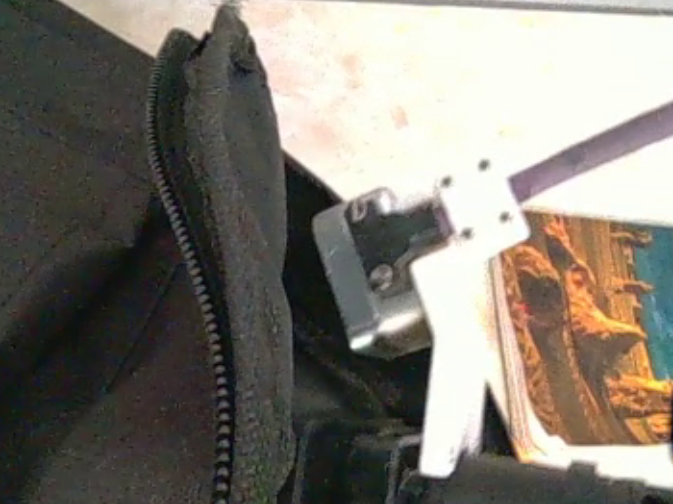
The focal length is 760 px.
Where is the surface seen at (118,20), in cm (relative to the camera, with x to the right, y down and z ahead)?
(-12.8, -13.6, 44.5)

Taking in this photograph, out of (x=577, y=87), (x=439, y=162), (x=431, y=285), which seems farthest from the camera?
(x=577, y=87)

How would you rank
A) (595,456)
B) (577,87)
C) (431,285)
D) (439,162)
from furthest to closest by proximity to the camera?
(577,87), (439,162), (595,456), (431,285)

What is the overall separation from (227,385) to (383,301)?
10.7cm

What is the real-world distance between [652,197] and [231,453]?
559 mm

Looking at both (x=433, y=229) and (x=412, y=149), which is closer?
(x=433, y=229)

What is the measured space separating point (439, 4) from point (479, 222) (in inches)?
16.15

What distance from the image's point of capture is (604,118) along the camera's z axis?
59.2 centimetres

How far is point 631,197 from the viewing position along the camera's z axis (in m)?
0.58

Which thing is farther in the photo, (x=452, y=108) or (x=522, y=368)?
(x=452, y=108)

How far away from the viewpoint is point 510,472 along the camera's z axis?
7.46 inches

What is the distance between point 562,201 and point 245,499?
0.50 m

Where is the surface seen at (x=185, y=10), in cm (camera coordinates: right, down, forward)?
(-9.2, -14.6, 46.6)

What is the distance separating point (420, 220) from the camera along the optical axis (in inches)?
7.66

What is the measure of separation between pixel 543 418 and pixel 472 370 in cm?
29.5

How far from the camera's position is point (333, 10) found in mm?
515

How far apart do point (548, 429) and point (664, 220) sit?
0.704 ft

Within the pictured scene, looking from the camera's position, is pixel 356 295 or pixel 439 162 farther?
pixel 439 162

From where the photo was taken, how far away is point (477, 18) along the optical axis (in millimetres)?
568

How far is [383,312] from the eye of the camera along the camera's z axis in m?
0.20

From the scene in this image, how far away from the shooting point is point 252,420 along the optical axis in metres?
0.09

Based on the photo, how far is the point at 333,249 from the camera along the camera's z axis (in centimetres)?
20.3

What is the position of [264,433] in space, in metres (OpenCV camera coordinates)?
(-0.009, 0.022, 0.091)
